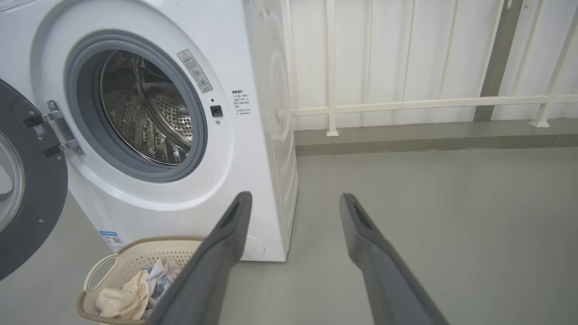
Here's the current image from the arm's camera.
Of the surface at 138,233 and the surface at 51,218, the camera is farther from the surface at 138,233.
Measured from the camera, the surface at 59,270 is 0.697 m away.
From the viewpoint of this photo, the surface at 390,109 is 1.168 m away.
For the surface at 299,118 versus the surface at 473,198, the deeper object is the surface at 299,118.
